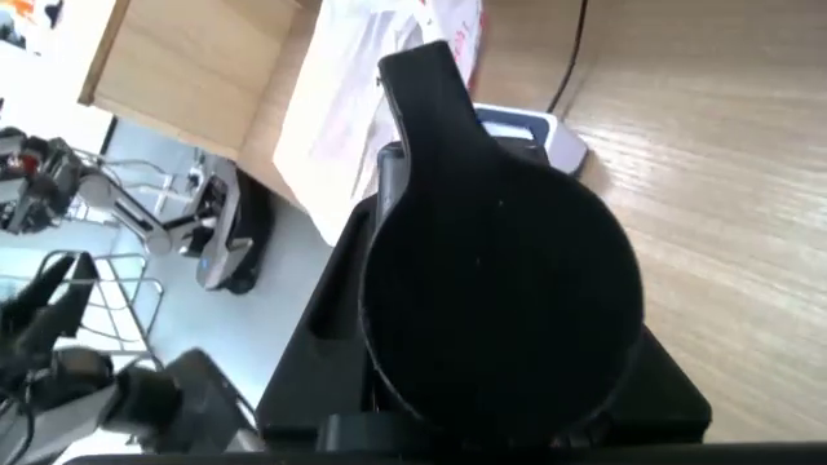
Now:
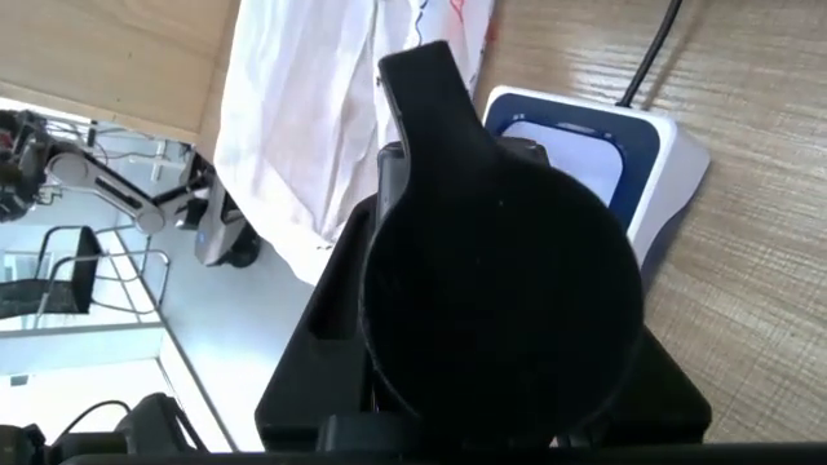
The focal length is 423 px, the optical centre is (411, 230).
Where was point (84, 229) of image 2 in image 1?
[83, 254]
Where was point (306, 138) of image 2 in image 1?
[342, 148]
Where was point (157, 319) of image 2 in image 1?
[142, 348]
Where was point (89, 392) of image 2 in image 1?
hidden
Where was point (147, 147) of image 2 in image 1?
[156, 180]
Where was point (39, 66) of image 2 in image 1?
[135, 91]
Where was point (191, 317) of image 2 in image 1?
[182, 343]
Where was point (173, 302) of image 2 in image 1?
[163, 330]
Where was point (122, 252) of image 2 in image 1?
[115, 279]
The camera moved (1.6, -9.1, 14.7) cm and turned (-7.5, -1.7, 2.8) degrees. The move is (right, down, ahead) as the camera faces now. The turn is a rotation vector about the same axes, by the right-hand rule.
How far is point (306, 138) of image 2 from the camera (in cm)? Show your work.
In image 1: (342, 148)
Lens distortion: small
Without the rotation = (342, 148) rotated by (7.5, 1.7, -2.8) degrees = (347, 93)
Disparity in y = 93 − 138 = -45 px
Pixels from centre = 93 − 230 = -137 px
Depth = (focal length × move down − pixels from centre × move ahead) ÷ disparity = (423 × (-9.1) − (-137) × 14.7) ÷ (-45) = (-3849.3 − (-2013.9)) ÷ (-45) = -1835.4 ÷ (-45) = 40.8 cm
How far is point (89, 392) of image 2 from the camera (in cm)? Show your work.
In image 1: hidden, so can't triangulate
Estimated depth ≈ 245.1 cm
